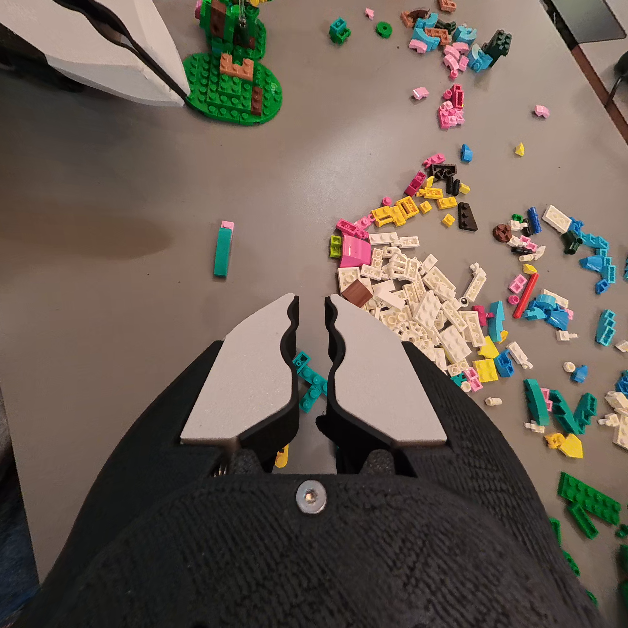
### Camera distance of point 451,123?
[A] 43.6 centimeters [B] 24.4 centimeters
[B] 24.4 centimeters

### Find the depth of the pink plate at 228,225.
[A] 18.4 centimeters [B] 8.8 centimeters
[A] 18.4 centimeters

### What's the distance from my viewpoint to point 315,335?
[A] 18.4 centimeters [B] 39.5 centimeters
[A] 18.4 centimeters

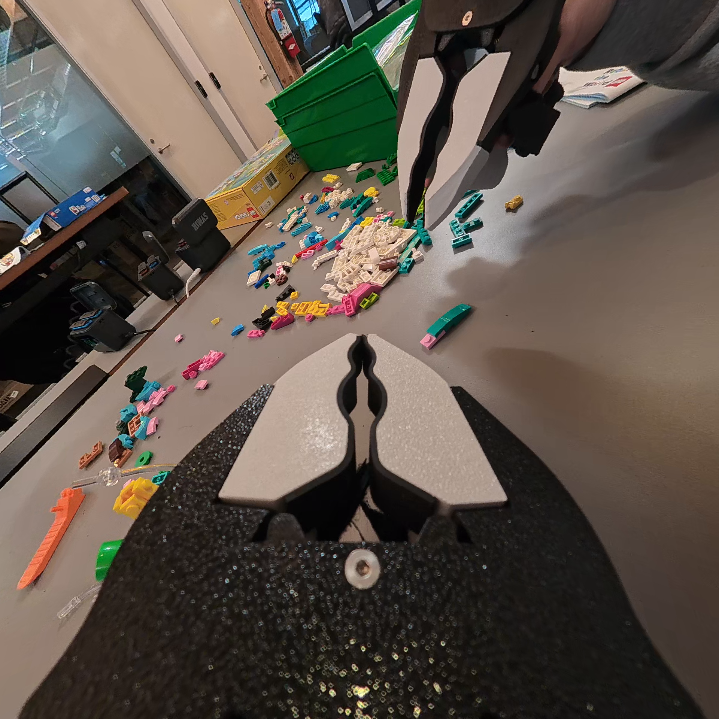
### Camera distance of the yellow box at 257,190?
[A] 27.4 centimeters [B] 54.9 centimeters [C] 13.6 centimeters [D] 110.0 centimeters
[B] 54.9 centimeters

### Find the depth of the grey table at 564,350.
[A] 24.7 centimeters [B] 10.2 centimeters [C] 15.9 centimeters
[C] 15.9 centimeters

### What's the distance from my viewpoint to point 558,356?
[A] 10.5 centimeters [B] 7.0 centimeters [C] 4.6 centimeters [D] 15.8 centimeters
[D] 15.8 centimeters

